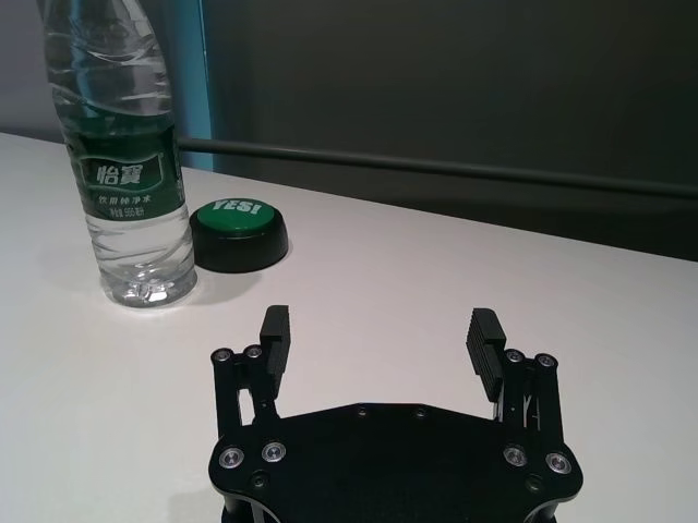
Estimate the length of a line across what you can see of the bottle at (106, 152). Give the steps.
Actual size ~ 5.9 cm
Edges: (70, 160), (173, 138)
Size in the image = sqrt((173 - 70)**2 + (160 - 138)**2) = 105 px
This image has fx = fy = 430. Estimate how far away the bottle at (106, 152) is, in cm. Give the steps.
Distance = focal length * actual size / size in the image = 430 * 5.9 / 105 = 24.2 cm
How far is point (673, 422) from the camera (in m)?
0.242
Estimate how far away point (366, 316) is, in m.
0.305
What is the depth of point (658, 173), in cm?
74.8
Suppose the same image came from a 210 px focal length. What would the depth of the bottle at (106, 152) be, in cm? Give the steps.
Distance = focal length * actual size / size in the image = 210 * 5.9 / 105 = 11.8 cm
